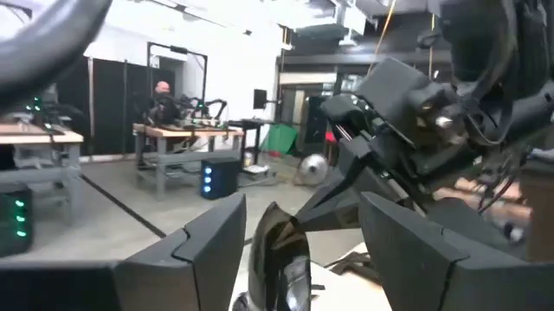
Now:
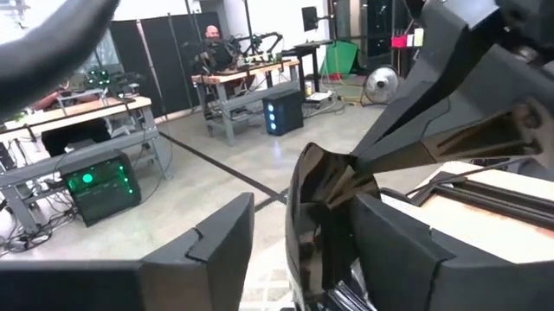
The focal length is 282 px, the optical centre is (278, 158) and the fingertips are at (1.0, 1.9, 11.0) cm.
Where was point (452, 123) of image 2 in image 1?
[350, 202]
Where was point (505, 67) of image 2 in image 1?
[371, 178]
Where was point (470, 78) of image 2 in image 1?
[357, 181]
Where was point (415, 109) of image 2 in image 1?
[332, 193]
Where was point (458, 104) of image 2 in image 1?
[352, 193]
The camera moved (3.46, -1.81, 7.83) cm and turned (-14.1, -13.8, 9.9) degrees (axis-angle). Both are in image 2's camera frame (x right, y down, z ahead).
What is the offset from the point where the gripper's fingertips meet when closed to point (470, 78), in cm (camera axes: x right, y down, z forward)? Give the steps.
In image 1: (357, 181)
Lens distortion: small, but the point shifts too little to triangulate reliably
Depth by eye ~ 11.4 cm
Right of the camera ~ 7.9 cm
Down from the camera ~ -3.3 cm
From the fingertips = (right, down, depth) - fingertips = (7.9, -3.3, 11.4) - (1.0, 1.9, 11.0) = (6.9, -5.2, 0.4) cm
Would closing now pinch that exact spot? no
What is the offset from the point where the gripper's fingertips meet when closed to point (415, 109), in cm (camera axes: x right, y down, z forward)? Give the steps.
In image 1: (332, 193)
Lens distortion: small
Without the rotation = (332, 193) rotated by (14.1, 13.8, -9.9) degrees = (407, 106)
Disparity in x = 407 - 415 = -8 px, too small to triangulate
Depth by eye ~ 13.5 cm
Right of the camera = (x - centre x) * depth / focal length = (415 - 278) * 13.5 / 282 = 6.6 cm
Down from the camera = (y - centre y) * depth / focal length = (109 - 158) * 13.5 / 282 = -2.3 cm
From the fingertips = (right, down, depth) - fingertips = (6.6, -2.3, 13.5) - (1.0, 1.9, 11.0) = (5.6, -4.2, 2.5) cm
Would closing now pinch that exact spot? no
